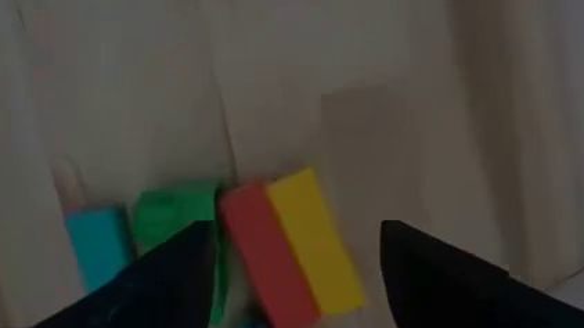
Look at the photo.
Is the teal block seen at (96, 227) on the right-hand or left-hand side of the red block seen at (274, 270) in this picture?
left
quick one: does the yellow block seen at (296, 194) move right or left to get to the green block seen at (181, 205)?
left
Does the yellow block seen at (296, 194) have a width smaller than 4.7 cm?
Yes
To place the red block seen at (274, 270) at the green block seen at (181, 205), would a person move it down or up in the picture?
up
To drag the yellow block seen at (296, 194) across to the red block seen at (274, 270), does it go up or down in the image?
down
